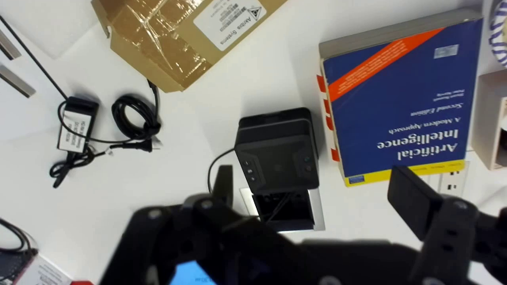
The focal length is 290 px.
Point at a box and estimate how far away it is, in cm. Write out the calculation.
Position in the image: (490, 115)
Edge pixels: (489, 73), (489, 169)
Size in pixels = 169 − 73 = 96 px
True size ≈ 14.4 cm
Depth = focal length × true size / size in pixels = 290 × 14.4 / 96 = 43.5 cm
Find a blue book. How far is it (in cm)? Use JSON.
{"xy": [398, 67], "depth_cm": 37.5}
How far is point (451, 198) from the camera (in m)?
0.12
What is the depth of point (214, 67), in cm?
44.4
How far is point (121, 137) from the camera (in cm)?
55.2
